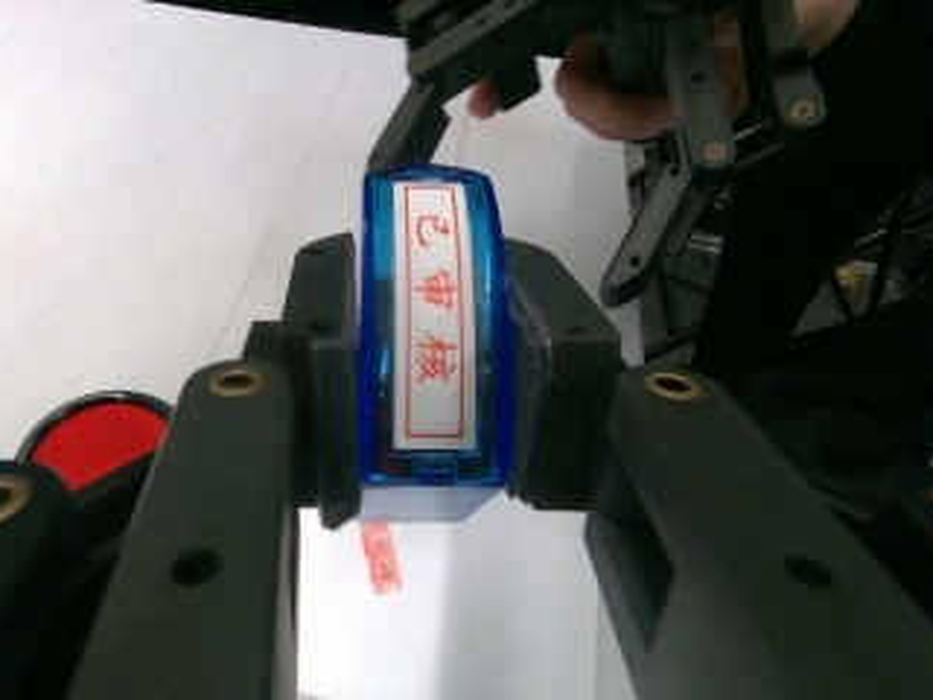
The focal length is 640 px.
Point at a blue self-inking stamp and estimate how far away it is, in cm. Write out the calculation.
Location: (432, 296)
Edge pixels: (360, 344), (511, 344)
Size in pixels = 511 - 360 = 151 px
Physical size: about 2.2 cm
Distance = focal length * physical size / size in pixels = 640 * 2.2 / 151 = 9.3 cm
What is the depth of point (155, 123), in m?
0.40
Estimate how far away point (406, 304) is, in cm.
8.6
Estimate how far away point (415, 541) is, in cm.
24.2
